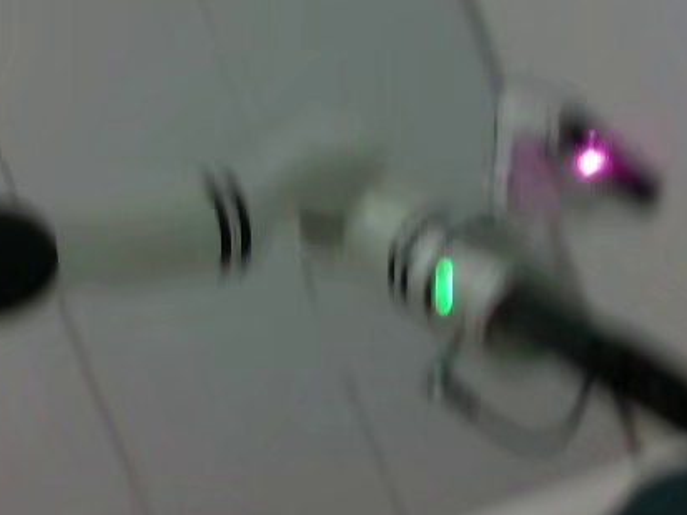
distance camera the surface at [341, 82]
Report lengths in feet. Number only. 4.6
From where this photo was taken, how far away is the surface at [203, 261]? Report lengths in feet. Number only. 1.7
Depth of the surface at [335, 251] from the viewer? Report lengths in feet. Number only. 1.8
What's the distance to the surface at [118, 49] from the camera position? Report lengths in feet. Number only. 4.7
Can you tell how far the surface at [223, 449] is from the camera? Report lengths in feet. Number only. 4.7
